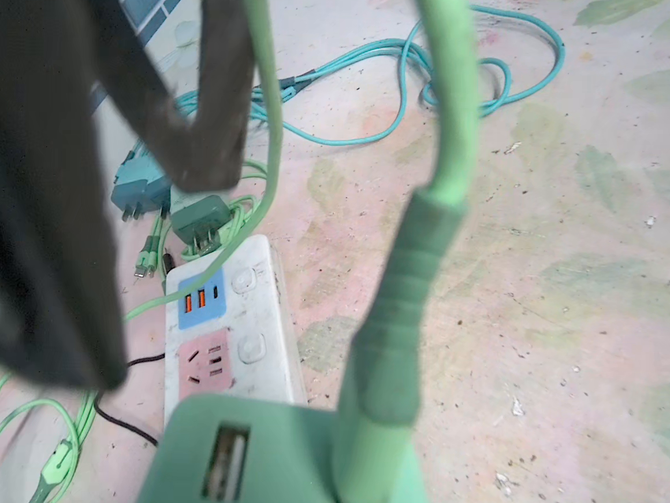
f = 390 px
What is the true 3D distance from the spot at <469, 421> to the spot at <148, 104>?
7.6 inches
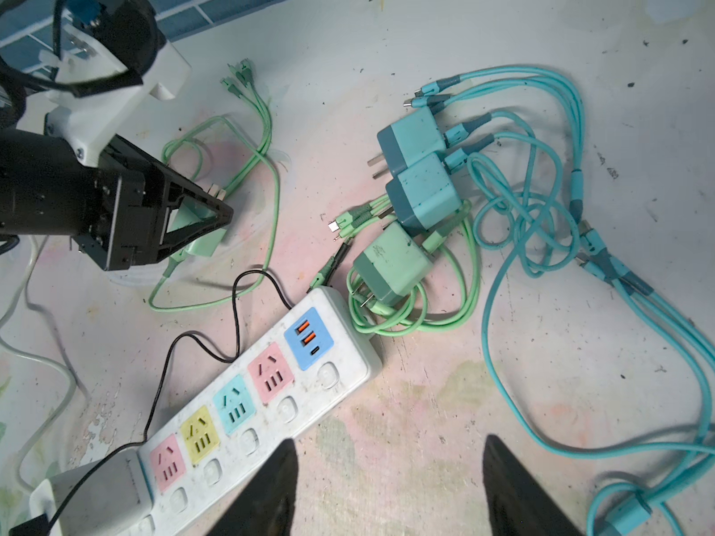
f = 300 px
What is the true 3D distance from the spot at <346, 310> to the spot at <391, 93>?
7.5 inches
